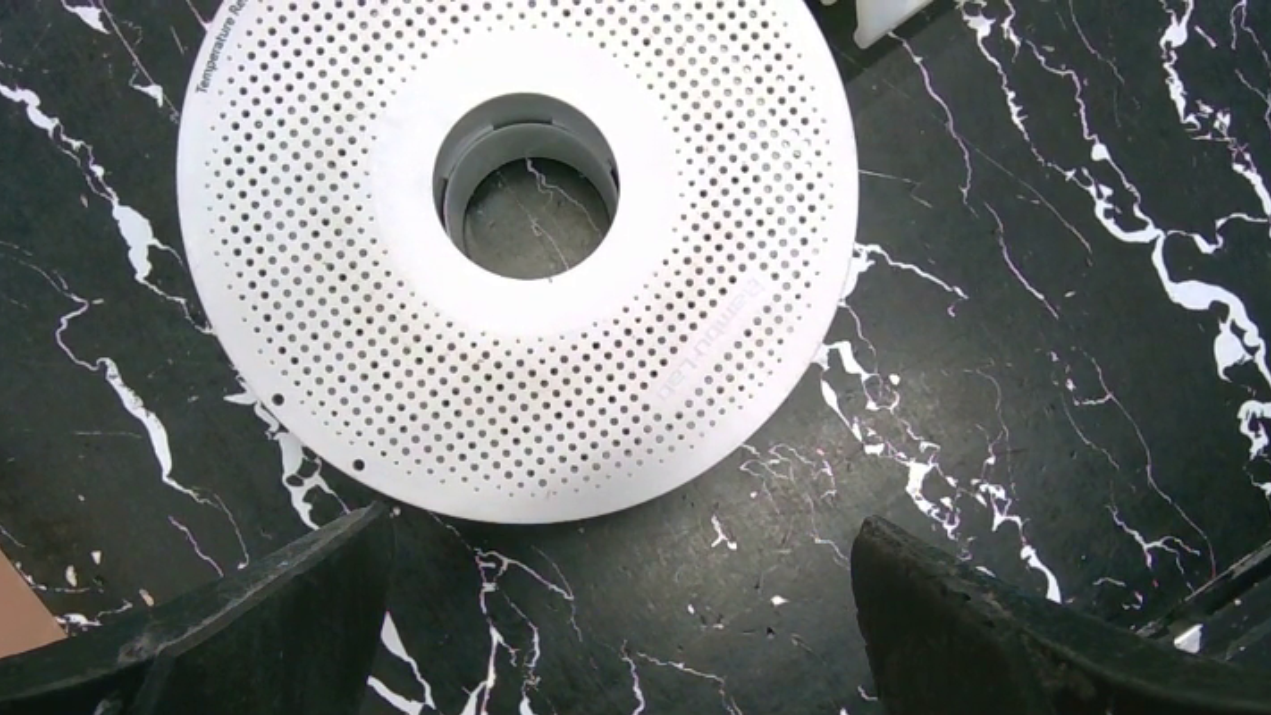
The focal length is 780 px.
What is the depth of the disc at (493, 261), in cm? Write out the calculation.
Physical size ≈ 19.3 cm
Opposite edges: (188, 261), (850, 261)
Size in pixels = 850 - 188 = 662 px
Distance from the camera = focal length · physical size / size in pixels = 780 · 19.3 / 662 = 22.7 cm
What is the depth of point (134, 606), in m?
0.287
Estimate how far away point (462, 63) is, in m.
0.222
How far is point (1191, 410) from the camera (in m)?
0.312
